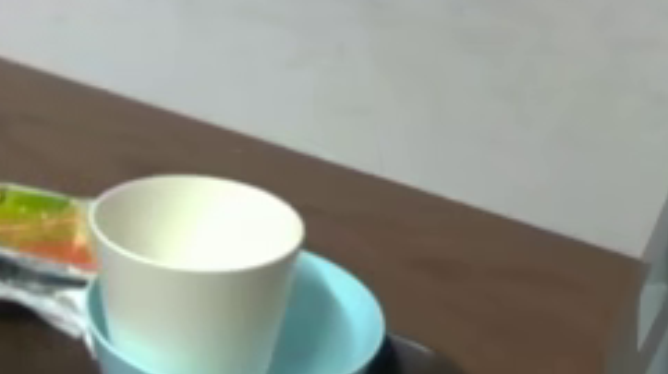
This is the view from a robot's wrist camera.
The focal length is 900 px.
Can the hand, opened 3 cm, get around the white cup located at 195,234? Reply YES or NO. NO
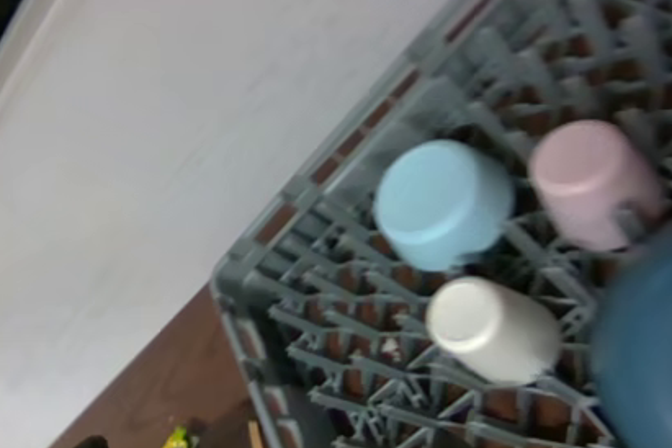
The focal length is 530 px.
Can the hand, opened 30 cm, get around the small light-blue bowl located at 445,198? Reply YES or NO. YES
